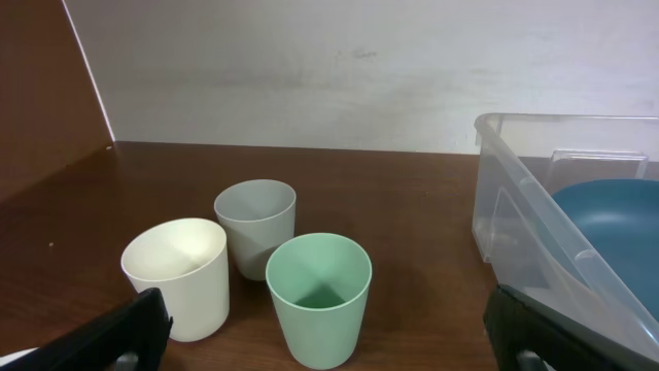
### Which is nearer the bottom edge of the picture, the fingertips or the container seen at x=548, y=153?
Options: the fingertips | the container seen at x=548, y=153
the fingertips

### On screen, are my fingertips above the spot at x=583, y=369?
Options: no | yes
yes

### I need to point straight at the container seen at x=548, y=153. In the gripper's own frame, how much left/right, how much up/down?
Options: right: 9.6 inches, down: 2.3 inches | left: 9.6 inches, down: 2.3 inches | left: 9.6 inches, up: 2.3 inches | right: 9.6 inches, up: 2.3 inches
right: 9.6 inches, down: 2.3 inches

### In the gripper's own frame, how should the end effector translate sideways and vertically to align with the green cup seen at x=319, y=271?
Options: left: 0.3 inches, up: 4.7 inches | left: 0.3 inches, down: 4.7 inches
left: 0.3 inches, down: 4.7 inches

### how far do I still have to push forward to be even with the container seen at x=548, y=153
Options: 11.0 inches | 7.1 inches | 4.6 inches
11.0 inches

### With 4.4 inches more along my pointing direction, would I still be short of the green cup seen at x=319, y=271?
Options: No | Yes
Yes

